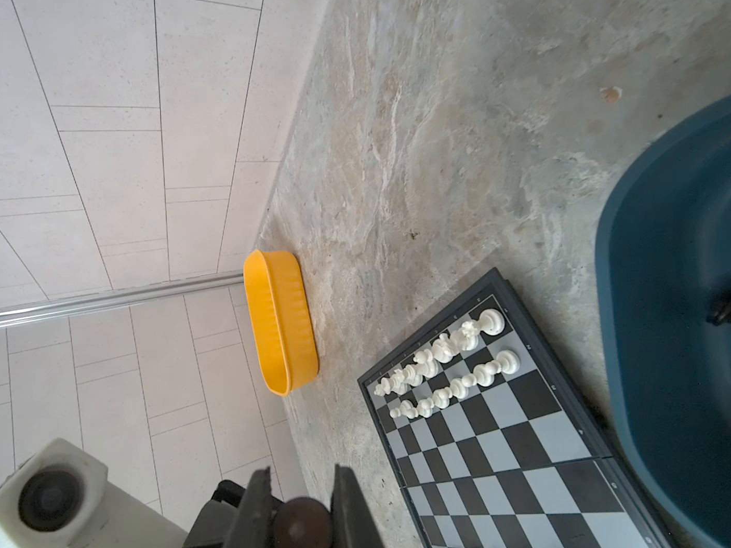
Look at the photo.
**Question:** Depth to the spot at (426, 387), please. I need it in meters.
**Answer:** I'd say 0.352 m.

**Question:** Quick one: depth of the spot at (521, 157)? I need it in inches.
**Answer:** Around 10.7 in.

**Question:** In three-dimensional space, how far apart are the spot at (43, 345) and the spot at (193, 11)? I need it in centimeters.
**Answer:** That's roughly 74.6 cm.

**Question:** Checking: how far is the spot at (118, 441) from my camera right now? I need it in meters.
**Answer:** I'd estimate 0.674 m.

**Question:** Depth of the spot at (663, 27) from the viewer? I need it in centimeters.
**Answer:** Around 20.9 cm.

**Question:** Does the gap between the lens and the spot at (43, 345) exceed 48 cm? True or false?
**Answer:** true

